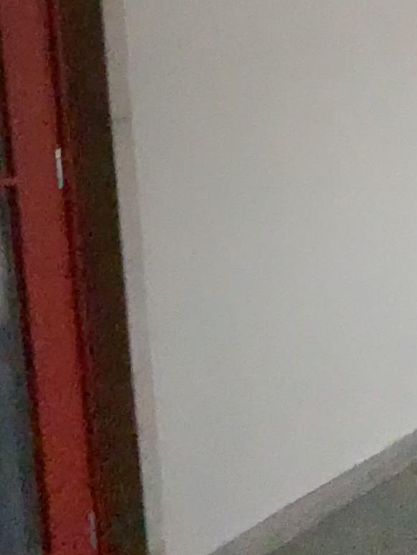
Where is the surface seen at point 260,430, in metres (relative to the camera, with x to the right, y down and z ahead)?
(0.13, 0.40, 3.09)

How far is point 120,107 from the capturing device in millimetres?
2522

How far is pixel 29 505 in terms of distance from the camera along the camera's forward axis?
8.59ft

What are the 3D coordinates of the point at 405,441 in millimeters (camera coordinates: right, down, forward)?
(604, 501, 3649)

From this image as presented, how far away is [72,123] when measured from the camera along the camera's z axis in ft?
8.28

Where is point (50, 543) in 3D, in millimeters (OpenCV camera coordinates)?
(-362, 605, 2646)

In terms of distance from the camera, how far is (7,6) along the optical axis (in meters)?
2.40

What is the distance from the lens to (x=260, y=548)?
307 centimetres

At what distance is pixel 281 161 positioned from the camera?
303cm

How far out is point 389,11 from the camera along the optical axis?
10.9 ft

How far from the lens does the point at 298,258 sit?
3.13 meters

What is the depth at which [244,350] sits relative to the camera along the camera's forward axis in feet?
9.84
